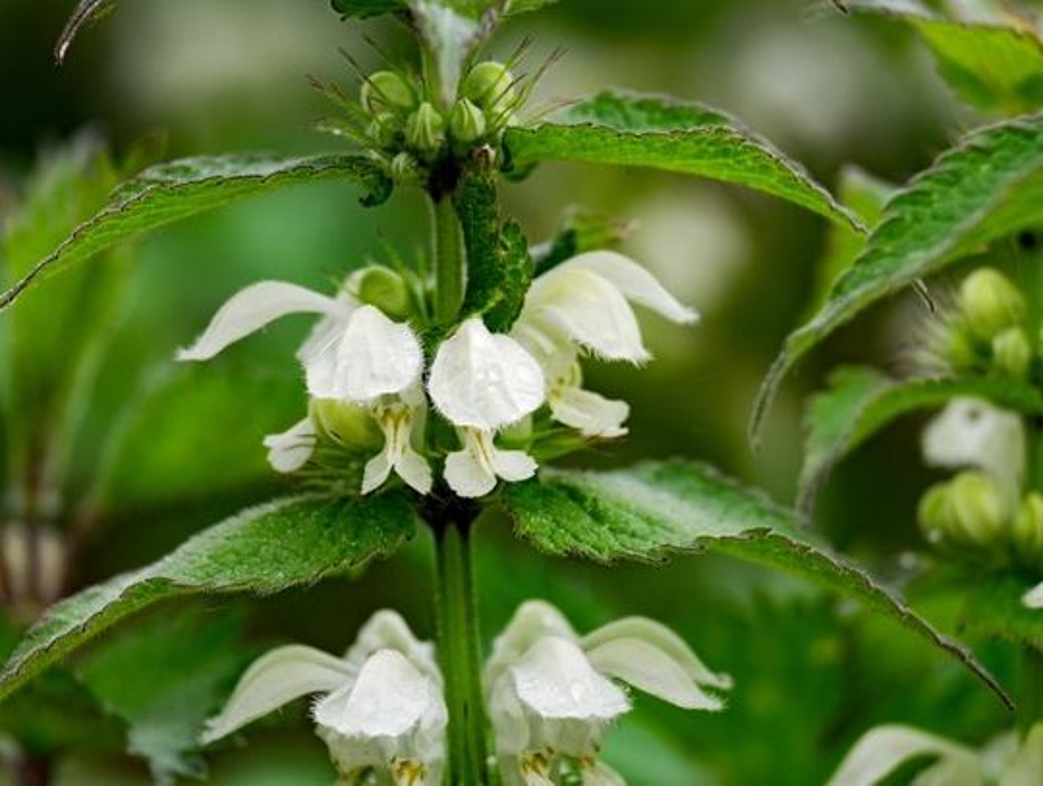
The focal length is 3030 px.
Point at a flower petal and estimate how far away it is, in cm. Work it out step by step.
Position in the image: (257, 315)
Edge pixels: (178, 352), (333, 298)
Apparent span = √((333 - 178)² + (352 - 298)²) = 164 px
Real span ≈ 1.4 cm
Depth = focal length · real span / apparent span = 3030 · 1.4 / 164 = 25.9 cm
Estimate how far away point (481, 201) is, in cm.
24.8
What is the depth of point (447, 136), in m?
0.252
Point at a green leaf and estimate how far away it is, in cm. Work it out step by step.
Position in the image: (690, 528)
Edge pixels: (508, 485), (1007, 698)
Apparent span = √((1007 - 508)² + (698 - 485)²) = 543 px
Real span ≈ 4.6 cm
Depth = focal length · real span / apparent span = 3030 · 4.6 / 543 = 25.7 cm
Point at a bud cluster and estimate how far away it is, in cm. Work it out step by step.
Position in the image: (427, 118)
Edge pixels: (329, 128), (526, 99)
Apparent span = √((526 - 329)² + (128 - 99)²) = 199 px
Real span ≈ 1.7 cm
Depth = focal length · real span / apparent span = 3030 · 1.7 / 199 = 25.9 cm
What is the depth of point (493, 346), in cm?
24.5
